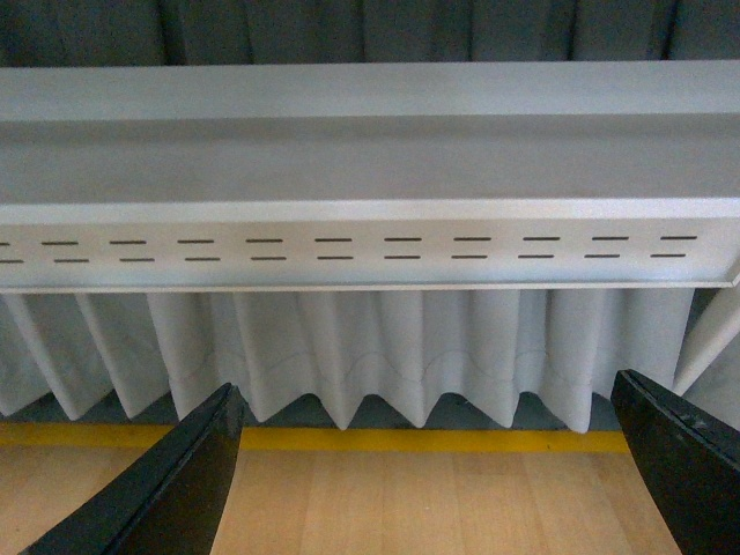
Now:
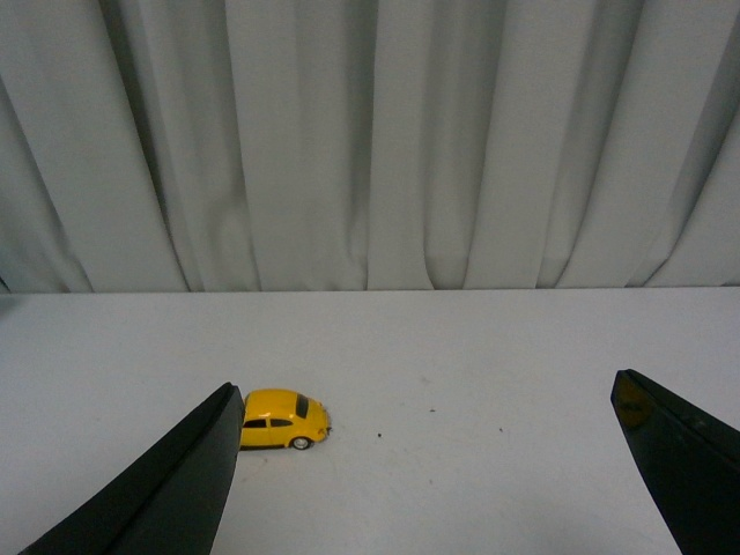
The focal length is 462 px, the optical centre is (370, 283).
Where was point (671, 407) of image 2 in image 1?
on the gripper
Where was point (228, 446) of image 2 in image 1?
on the gripper
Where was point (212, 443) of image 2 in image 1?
on the gripper
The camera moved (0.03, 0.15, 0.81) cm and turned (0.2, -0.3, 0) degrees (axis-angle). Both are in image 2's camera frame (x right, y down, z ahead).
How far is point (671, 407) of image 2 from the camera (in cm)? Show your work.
In image 1: it moves with the camera, so can't triangulate
Depth by eye ≈ 8.2 cm
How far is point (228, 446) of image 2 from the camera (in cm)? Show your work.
In image 1: it moves with the camera, so can't triangulate
Depth by eye ≈ 9.4 cm
